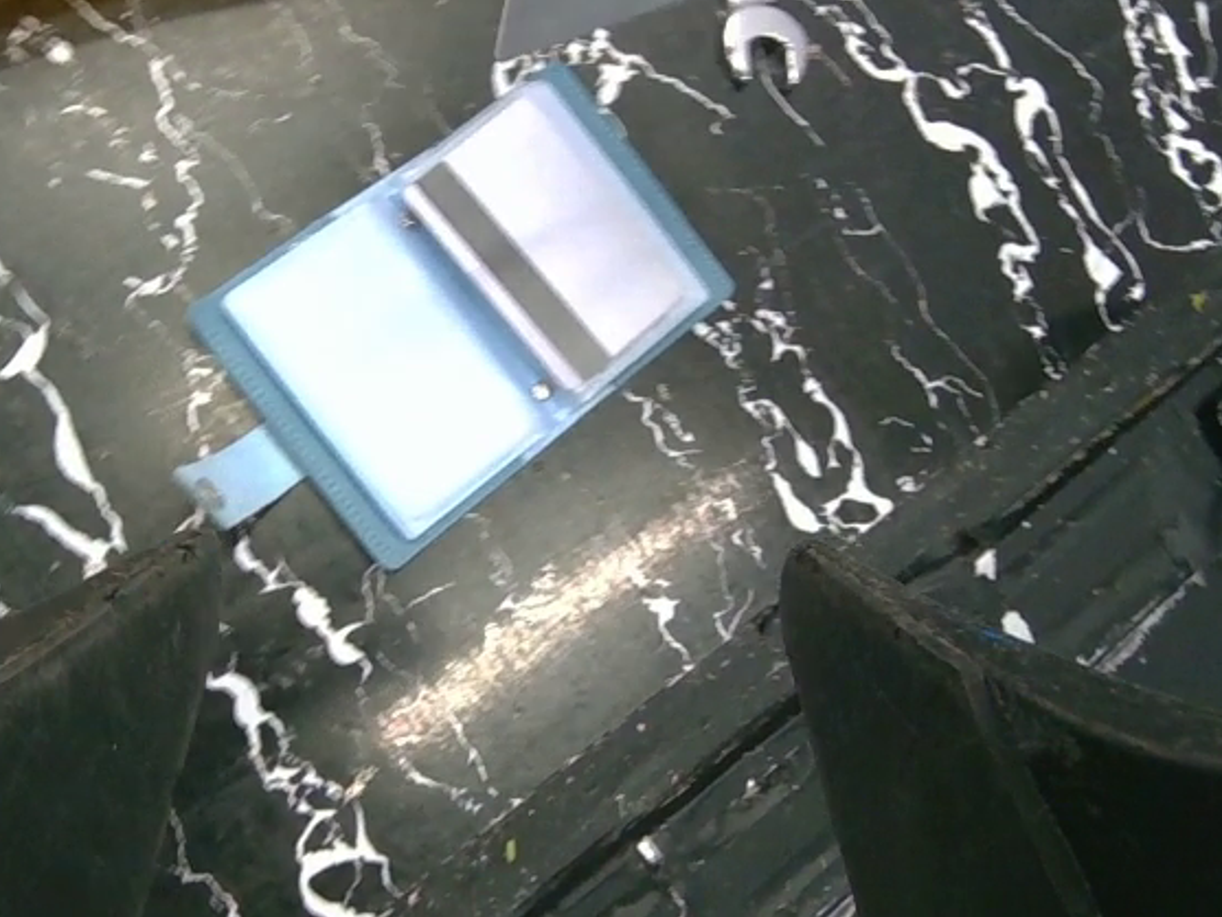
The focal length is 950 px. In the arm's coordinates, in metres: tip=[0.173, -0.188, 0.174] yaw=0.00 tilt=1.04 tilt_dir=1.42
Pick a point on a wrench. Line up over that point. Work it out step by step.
Wrench: pixel (757, 23)
Going straight down, the gripper lands at: (377, 567)
Error right in the image ~ 0.137 m
Error up in the image ~ 0.205 m
Image right, in the arm's axes = (cos(yaw), sin(yaw)) = (cos(0.00), sin(0.00)) = (1.000, 0.000)
Image up, in the arm's axes = (-sin(yaw), cos(yaw)) = (0.000, 1.000)
Move = error right * image right + error up * image up = 0.137 * (1.000, 0.000) + 0.205 * (0.000, 1.000) = (0.137, 0.205) m
New position = tip + move = (0.173, -0.188) + (0.137, 0.205) = (0.310, 0.017) m
Distance to move = sqrt(0.137**2 + 0.205**2) = 0.247 m
Lined up before moving (within 0.02 m)? 0.247 >= 0.02, so no
